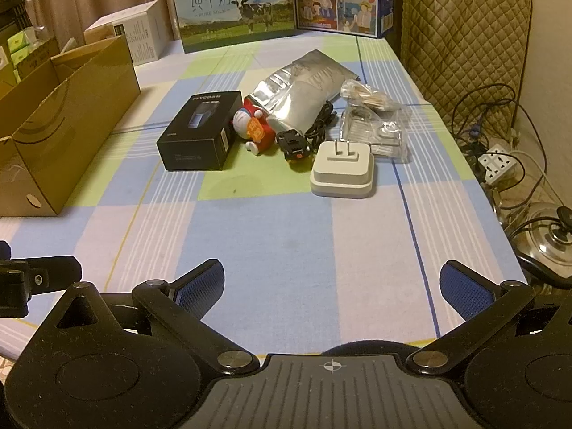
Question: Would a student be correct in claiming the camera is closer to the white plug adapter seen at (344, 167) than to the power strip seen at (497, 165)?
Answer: Yes.

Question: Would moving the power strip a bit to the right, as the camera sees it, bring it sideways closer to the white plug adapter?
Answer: No.

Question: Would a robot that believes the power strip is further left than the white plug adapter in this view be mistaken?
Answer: Yes.

